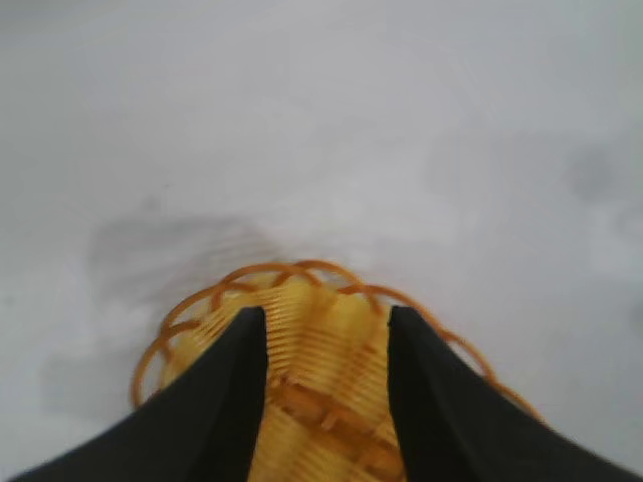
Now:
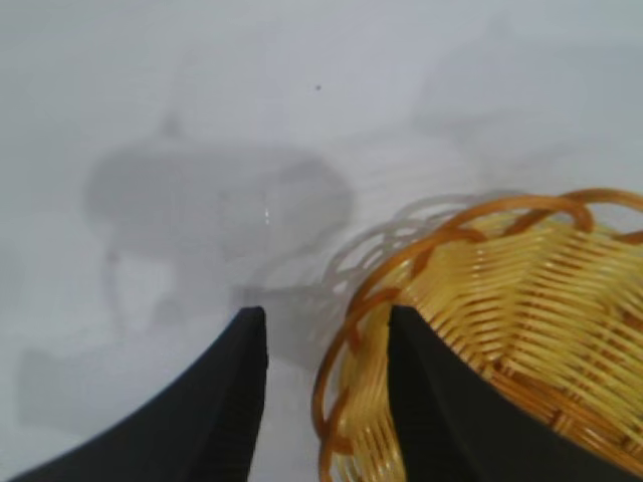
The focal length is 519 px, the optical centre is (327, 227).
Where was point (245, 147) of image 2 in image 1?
[116, 222]
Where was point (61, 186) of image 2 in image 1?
out of view
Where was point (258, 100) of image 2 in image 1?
[129, 188]
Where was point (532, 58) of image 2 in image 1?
[332, 167]
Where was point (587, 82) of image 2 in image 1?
[369, 185]
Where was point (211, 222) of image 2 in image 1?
[85, 278]
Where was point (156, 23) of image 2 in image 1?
[55, 128]
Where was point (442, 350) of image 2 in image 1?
on the gripper
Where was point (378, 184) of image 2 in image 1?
[216, 252]
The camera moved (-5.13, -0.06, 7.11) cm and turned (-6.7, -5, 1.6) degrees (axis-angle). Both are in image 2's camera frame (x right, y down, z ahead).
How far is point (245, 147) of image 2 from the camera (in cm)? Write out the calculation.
In image 1: (116, 222)
Lens distortion: small
Without the rotation = (116, 222) rotated by (6.7, 5, -1.6) degrees = (165, 167)
Parallax in x = 165 − 245 = -80 px
Pixels from centre = 165 − 327 = -162 px
Depth = (focal length × move right − pixels from centre × move ahead) / parallax = (519 × (-5.13) − (-162) × 7.11) / (-80) = (-2662.47 − (-1151.82)) / (-80) = -1510.65 / (-80) = 18.9 cm
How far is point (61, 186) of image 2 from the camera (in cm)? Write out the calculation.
In image 1: out of view, so can't triangulate
Depth ≈ 19.2 cm
